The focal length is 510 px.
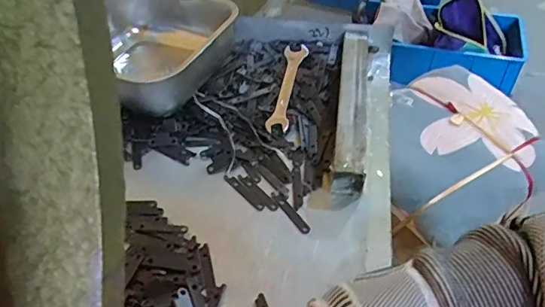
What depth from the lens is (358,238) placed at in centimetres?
43.9

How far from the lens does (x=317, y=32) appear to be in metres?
0.64

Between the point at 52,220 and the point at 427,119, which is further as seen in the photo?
the point at 427,119

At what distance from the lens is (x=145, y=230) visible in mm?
445

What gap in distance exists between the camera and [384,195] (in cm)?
47.6

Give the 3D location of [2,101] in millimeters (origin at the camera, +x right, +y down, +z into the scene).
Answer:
(-58, -11, 109)

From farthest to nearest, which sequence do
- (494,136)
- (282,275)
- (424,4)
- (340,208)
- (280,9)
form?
(280,9) → (424,4) → (494,136) → (340,208) → (282,275)

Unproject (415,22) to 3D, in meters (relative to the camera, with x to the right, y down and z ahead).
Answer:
(0.538, -0.490, 1.917)

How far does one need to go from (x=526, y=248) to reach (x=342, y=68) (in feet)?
1.04

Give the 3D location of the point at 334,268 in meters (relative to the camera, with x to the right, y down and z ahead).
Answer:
(0.051, 0.094, 0.420)

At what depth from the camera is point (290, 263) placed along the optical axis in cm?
42.8

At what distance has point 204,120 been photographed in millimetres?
542

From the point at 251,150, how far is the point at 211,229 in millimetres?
99

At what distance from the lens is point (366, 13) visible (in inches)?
78.55

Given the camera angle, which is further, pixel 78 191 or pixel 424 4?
pixel 424 4

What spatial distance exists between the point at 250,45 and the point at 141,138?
0.20 m

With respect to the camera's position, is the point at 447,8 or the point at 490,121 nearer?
the point at 490,121

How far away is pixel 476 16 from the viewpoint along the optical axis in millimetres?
1820

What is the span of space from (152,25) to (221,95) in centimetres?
15.8

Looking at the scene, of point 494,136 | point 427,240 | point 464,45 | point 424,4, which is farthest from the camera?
point 424,4

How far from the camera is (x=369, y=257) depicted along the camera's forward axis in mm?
424

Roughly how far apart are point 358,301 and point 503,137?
72.2cm

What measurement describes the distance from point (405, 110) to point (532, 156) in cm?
23.0
